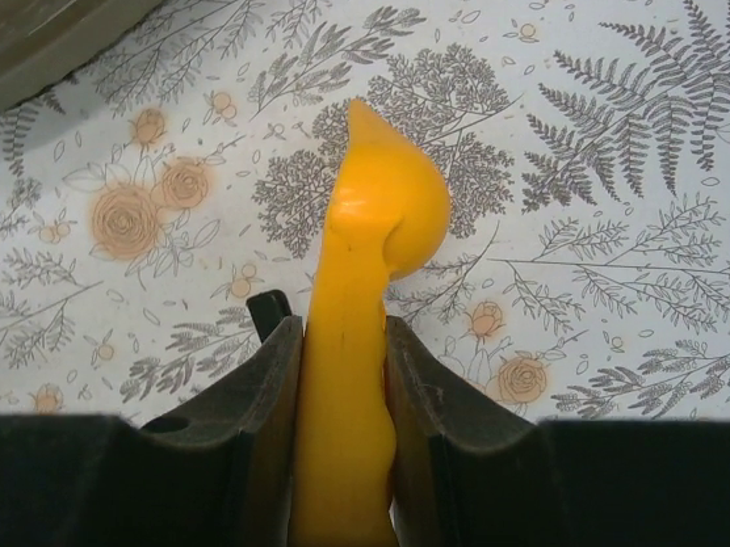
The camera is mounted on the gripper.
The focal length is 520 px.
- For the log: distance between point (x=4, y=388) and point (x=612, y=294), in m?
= 0.358
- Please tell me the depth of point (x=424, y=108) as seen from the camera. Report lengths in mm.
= 286
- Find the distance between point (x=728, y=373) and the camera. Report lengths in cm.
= 29.0
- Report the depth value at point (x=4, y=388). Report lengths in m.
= 0.301
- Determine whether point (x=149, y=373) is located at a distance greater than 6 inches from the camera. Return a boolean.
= True
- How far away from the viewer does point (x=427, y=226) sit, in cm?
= 19.3
